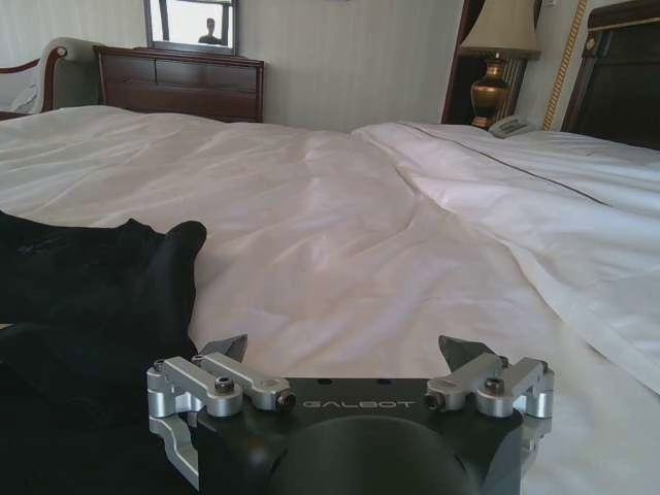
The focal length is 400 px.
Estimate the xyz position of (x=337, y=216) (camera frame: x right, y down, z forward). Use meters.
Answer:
(0.019, -0.056, 0.644)

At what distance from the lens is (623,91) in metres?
1.635

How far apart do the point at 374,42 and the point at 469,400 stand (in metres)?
3.682

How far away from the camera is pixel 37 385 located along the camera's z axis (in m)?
0.263

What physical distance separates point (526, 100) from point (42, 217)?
2526mm

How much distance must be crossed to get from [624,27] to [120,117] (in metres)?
1.976

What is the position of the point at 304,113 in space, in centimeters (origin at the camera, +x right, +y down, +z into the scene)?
(-18.2, -119.8, 351.7)

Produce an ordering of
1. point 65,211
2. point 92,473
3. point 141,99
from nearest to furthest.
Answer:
point 92,473 → point 65,211 → point 141,99

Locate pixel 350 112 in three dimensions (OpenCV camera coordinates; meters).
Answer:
(0.215, -1.217, 3.544)

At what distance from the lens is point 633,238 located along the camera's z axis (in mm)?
447

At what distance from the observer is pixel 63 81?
2.672 meters

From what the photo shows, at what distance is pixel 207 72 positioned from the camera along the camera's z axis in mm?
2871

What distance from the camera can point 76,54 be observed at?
2.594 metres

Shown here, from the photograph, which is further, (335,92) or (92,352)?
(335,92)

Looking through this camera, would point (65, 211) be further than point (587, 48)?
No

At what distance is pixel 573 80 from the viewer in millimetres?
1951

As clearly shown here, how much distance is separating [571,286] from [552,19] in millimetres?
2369

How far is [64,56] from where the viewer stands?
2535 mm

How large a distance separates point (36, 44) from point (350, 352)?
13.063ft

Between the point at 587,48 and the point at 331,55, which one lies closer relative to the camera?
the point at 587,48

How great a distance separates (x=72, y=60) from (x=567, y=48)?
2.929 meters

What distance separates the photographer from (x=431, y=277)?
45.9 cm

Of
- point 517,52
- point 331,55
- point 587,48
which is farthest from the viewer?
point 331,55
